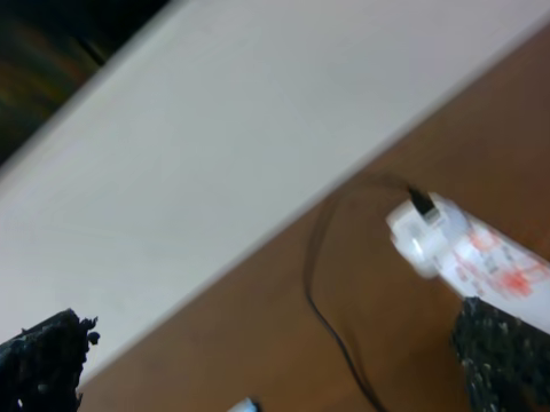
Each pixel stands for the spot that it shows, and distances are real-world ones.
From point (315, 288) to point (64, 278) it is 0.451 m.
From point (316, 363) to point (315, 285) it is 0.116 m.
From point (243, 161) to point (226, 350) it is 0.295 m.
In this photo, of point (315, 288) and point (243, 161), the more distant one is point (243, 161).
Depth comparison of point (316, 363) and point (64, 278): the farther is point (64, 278).
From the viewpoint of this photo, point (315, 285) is 0.507 m away.
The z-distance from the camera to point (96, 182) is 0.588 m.
